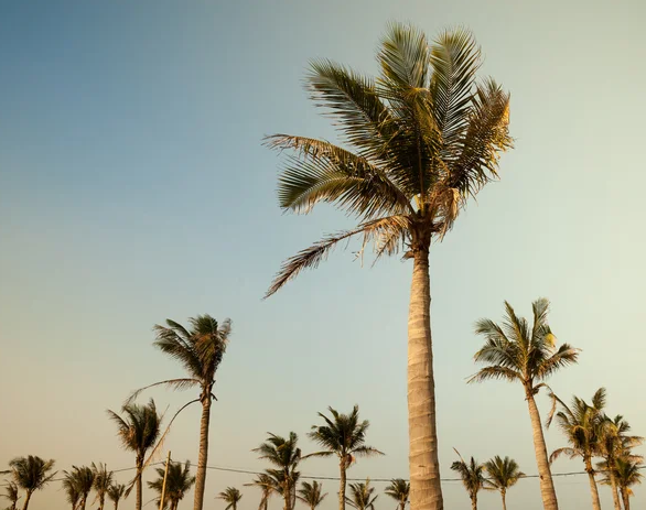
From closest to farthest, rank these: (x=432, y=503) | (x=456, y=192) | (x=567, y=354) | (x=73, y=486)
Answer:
(x=432, y=503) < (x=456, y=192) < (x=567, y=354) < (x=73, y=486)

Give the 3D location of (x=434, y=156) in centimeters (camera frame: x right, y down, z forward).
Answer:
(206, -181, 905)

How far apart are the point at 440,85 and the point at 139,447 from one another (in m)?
28.7

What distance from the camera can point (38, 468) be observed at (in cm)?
4753

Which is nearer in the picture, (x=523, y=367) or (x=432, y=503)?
(x=432, y=503)

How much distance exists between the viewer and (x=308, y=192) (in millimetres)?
9450

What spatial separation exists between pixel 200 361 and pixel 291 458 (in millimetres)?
15915

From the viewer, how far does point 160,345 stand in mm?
25691

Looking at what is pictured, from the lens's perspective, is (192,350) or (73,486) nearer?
(192,350)

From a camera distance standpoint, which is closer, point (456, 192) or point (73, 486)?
point (456, 192)

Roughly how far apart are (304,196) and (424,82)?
305 cm

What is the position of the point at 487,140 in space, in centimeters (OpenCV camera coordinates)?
(300, -209, 894)

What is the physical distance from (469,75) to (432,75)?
2.11ft

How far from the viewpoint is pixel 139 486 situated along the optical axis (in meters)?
30.6

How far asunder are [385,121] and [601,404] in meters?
30.8

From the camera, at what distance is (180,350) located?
25563mm

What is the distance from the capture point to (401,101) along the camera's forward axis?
28.4ft

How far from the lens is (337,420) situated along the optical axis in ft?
115

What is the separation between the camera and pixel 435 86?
29.7 ft

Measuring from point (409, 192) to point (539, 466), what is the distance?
17037 mm

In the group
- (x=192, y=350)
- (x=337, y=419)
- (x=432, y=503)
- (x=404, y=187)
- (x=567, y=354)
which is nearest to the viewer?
(x=432, y=503)

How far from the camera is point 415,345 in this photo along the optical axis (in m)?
7.61

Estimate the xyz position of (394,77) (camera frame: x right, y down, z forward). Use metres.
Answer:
(1.26, -3.16, 8.74)
